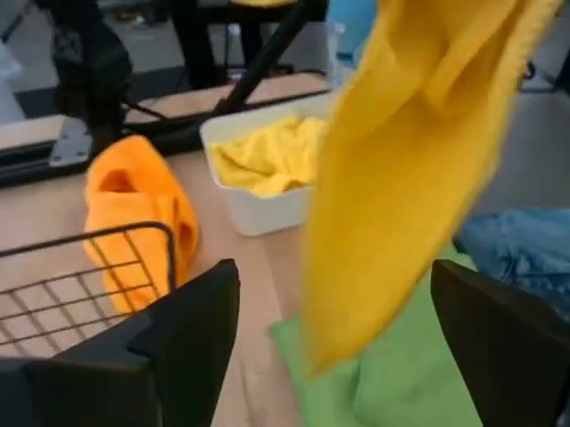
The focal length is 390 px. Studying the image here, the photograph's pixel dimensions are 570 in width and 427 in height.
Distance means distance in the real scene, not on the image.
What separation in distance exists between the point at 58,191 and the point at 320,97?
1.214ft

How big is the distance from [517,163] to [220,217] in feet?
6.008

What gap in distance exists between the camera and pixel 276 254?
0.422 metres

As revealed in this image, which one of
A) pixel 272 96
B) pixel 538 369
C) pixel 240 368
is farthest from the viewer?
pixel 272 96

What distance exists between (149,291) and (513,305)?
0.349 m

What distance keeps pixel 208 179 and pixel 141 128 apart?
0.150 meters

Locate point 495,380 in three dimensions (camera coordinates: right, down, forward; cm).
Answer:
(4.3, 3.4, 7.5)

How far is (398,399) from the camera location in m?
0.271

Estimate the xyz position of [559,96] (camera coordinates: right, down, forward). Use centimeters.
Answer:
(164.5, -70.1, 221.9)

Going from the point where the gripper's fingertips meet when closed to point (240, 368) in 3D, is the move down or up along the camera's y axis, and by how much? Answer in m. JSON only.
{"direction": "down", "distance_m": 0.115}

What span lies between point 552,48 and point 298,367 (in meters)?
2.987

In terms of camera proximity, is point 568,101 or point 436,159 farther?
point 568,101

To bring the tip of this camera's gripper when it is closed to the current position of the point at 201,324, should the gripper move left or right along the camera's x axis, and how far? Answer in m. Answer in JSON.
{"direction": "left", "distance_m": 0.032}

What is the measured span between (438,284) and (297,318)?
269 millimetres

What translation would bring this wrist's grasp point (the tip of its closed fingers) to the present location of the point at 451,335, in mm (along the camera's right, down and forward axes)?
(26, 10, -16)

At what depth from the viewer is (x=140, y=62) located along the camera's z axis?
2.841 meters

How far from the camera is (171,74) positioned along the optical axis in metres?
2.653

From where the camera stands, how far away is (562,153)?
1847 mm

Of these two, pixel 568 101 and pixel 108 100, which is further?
pixel 568 101

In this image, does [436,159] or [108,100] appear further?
[108,100]

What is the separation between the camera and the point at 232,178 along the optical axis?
0.457m

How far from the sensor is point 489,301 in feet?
0.250

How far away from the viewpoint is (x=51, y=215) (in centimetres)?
49.5

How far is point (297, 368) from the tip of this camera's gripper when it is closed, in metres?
0.217

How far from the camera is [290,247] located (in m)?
0.427

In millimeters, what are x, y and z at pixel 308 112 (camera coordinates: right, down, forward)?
(30, -128, 487)

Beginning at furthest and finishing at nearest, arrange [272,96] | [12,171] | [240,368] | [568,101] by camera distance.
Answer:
[568,101], [272,96], [12,171], [240,368]
